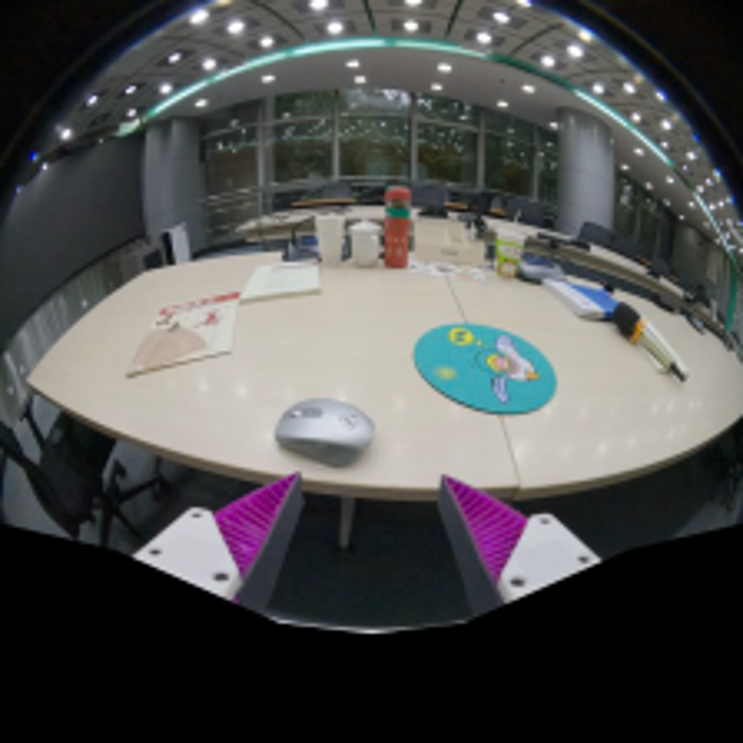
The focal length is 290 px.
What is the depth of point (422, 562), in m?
0.824
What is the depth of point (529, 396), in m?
0.337
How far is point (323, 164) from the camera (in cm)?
425.7
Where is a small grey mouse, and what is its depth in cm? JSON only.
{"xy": [330, 432], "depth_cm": 25.6}
